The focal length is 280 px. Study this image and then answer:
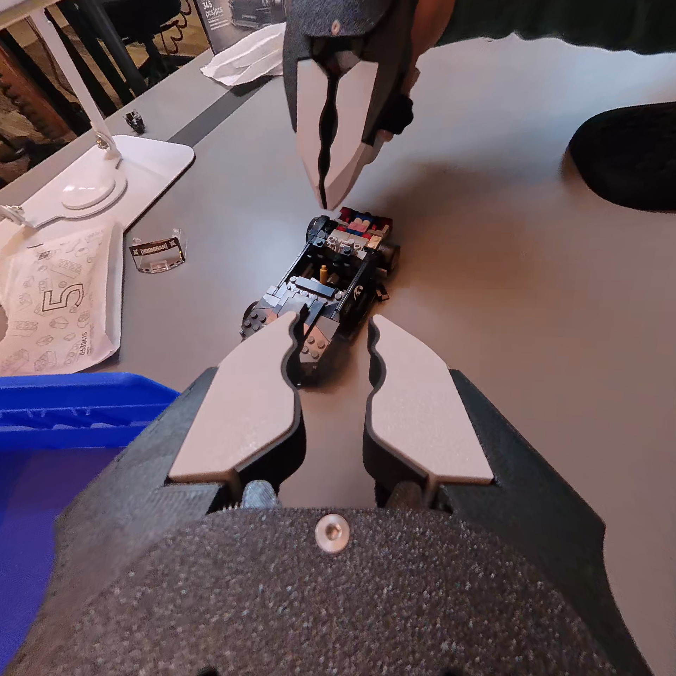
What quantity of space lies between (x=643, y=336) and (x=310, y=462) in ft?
0.801

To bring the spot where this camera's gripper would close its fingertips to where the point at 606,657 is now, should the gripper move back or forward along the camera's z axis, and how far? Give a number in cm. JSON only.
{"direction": "back", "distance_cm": 10.3}

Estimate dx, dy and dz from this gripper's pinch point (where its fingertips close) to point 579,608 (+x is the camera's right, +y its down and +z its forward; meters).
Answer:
(0.039, 0.052, -0.099)

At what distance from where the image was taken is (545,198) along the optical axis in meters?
0.263

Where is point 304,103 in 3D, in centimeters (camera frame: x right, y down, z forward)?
(-2.4, -16.8, 20.4)

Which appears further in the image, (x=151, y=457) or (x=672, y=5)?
(x=672, y=5)

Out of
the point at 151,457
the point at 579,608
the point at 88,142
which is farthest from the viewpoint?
the point at 88,142

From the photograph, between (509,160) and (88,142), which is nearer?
(509,160)

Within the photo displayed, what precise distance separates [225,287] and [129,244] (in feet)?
0.444

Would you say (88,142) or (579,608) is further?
(88,142)

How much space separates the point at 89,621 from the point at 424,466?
0.197ft

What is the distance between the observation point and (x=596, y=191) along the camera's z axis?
258 mm

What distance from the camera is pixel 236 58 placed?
41.6cm

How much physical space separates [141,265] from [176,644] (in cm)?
31.4

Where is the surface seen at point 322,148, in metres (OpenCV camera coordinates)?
(-0.012, -0.140, 0.210)

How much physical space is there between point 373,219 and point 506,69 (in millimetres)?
334

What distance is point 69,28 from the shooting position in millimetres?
2130

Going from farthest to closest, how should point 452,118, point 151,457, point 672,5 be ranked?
point 452,118
point 672,5
point 151,457

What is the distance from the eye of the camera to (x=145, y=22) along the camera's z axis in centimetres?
147.0

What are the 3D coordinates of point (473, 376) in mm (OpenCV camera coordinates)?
(95, 27, 198)

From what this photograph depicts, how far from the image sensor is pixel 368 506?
0.171m

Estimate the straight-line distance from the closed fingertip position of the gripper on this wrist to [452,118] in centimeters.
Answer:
34.3

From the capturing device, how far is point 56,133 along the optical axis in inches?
59.55

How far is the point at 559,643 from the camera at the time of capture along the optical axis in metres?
0.038

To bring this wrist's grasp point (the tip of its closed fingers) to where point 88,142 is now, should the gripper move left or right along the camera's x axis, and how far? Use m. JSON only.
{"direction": "left", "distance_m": 0.357}

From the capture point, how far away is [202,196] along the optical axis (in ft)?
1.058

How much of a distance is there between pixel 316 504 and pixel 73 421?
14.2cm
